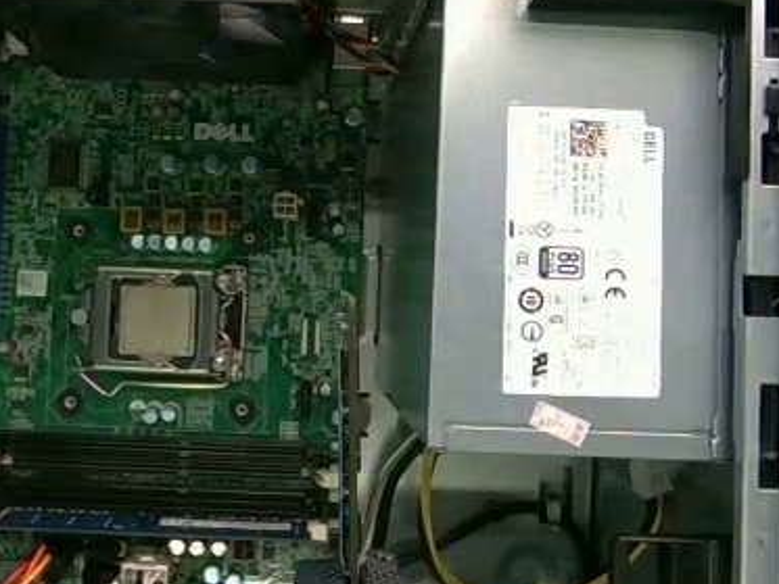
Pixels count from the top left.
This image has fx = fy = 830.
Query: Quick one: the CPU socket narrower than 20 millimeters? Reply YES or NO.
Result: NO
Query: To get the CPU socket to the horizontal middle of the wrist-camera image, which way does it need to be moved sideways?
Result: right
